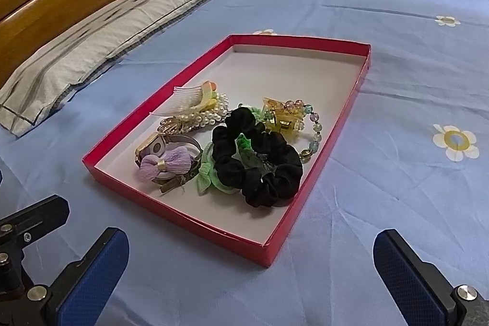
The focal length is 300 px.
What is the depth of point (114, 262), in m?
0.096
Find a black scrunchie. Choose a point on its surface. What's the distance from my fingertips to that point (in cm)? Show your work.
Where the fingertips would meet: at (251, 226), depth ≈ 12.9 cm
Black scrunchie: at (260, 189), depth ≈ 20.6 cm
Ahead = object depth - fingertip depth = 20.6 - 12.9 = 7.7 cm
Right of the fingertips ≈ 0.7 cm
Down from the fingertips ≈ -0.6 cm
Total distance = √(ahead² + right² + down²) = √(7.7² + 0.7² + (-0.6)²) = 7.8 cm
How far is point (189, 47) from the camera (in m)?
0.487
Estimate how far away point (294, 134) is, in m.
0.256
